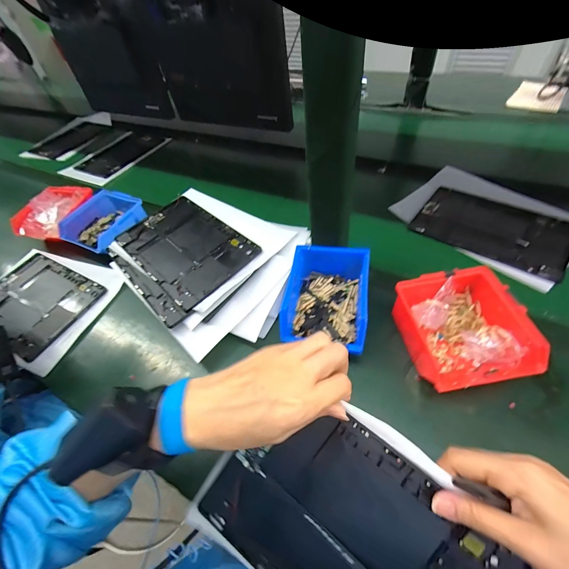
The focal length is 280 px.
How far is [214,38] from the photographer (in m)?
0.605

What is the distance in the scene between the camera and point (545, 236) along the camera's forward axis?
478 millimetres

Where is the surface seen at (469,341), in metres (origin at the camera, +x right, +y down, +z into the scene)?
(0.223, 0.068, 0.343)

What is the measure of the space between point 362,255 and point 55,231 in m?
0.622

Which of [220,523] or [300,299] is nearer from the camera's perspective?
[220,523]

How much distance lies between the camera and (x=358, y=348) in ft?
1.148

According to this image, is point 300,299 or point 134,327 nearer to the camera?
point 300,299

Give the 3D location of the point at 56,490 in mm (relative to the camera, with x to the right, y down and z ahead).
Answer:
(-175, 159, 218)

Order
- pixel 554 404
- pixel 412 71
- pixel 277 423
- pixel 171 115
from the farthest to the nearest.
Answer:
pixel 171 115
pixel 412 71
pixel 554 404
pixel 277 423

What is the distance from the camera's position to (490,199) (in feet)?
1.800

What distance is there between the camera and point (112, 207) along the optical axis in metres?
0.629

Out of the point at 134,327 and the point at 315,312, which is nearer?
the point at 315,312

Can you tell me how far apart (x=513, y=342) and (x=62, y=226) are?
2.513 feet

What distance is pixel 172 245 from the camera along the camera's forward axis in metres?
0.493

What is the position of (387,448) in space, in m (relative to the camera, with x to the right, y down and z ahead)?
(0.084, 0.133, 0.232)

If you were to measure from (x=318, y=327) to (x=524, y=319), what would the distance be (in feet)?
0.770

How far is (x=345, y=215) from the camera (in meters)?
0.397

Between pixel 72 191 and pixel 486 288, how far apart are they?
2.643 ft

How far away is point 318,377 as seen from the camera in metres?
0.220

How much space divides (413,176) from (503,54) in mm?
1926

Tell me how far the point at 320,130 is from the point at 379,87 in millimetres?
846

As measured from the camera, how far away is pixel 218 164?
42.19 inches

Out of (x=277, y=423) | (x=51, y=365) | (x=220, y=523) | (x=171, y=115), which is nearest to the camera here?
(x=277, y=423)
